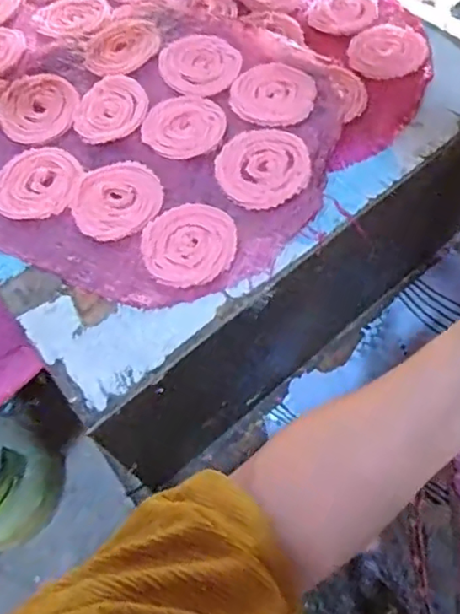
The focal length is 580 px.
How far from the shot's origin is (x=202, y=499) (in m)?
0.342

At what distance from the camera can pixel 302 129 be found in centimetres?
53.6

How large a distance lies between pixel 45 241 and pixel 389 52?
1.293 ft

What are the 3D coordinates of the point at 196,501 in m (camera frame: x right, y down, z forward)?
(-0.018, 0.106, 0.339)

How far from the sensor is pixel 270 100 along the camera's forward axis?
1.821 feet

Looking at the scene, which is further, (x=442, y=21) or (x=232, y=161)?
(x=442, y=21)

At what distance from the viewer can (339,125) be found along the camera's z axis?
53.7 centimetres

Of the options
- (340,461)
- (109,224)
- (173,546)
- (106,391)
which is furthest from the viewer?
(109,224)

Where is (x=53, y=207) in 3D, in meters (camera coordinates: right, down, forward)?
(-0.164, -0.094, 0.537)

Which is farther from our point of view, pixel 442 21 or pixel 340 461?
pixel 442 21

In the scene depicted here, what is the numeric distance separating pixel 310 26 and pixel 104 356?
1.380 feet

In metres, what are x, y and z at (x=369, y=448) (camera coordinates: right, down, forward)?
(0.084, 0.082, 0.357)

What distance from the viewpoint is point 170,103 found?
56.4 cm

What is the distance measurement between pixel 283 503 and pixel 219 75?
41.8cm

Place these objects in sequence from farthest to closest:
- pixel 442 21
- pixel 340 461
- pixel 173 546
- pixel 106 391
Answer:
pixel 442 21
pixel 106 391
pixel 340 461
pixel 173 546

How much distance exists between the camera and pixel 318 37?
602 mm

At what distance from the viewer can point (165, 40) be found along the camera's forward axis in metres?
0.596

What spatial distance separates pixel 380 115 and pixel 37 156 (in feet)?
1.116

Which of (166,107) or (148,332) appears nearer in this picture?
(148,332)

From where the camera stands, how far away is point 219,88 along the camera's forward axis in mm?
567

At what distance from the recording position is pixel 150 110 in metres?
0.565

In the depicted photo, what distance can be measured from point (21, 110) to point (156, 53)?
0.153 m

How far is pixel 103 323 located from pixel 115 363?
39 mm
